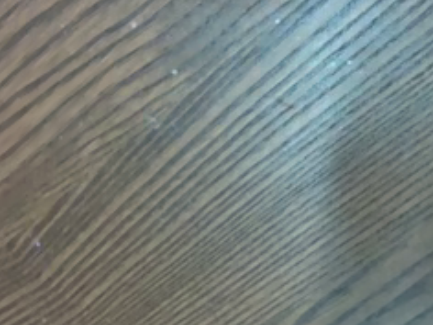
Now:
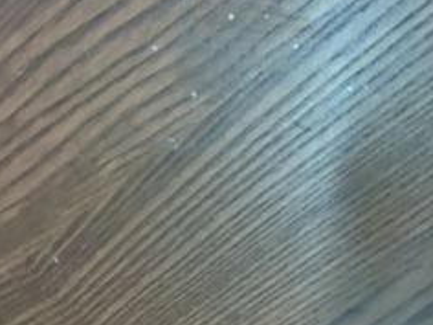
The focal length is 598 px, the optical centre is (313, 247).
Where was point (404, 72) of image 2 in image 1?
[388, 47]
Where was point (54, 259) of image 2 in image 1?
[35, 243]
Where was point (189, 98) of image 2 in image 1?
[170, 75]
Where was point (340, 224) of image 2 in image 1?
[325, 203]
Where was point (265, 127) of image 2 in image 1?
[247, 105]
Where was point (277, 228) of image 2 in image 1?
[262, 208]
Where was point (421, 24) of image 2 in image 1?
out of view
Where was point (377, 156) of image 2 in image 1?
[361, 134]
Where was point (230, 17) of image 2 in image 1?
out of view
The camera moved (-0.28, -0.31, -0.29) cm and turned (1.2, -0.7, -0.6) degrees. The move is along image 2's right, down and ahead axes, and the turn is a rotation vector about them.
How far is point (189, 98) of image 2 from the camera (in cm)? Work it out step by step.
In image 1: (170, 75)
Lens distortion: small
Without the rotation = (170, 75) rotated by (-1.2, 0.7, 0.6) degrees = (180, 88)
Shift in y = 88 − 98 = -10 px
Pixels from centre = 88 − 247 = -159 px
Depth = (focal length × move down − pixels from centre × move ahead) ÷ shift = (598 × (-0.31) − (-159) × (-0.29)) ÷ (-10) = (-185.38 − 46.11) ÷ (-10) = -231.49 ÷ (-10) = 23.1 cm
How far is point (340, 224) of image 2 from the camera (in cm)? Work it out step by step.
In image 1: (325, 203)
Lens distortion: small
Without the rotation = (325, 203) rotated by (-1.2, 0.7, 0.6) degrees = (333, 216)
Shift in y = 216 − 224 = -8 px, too small to triangulate
Depth ≈ 22.7 cm
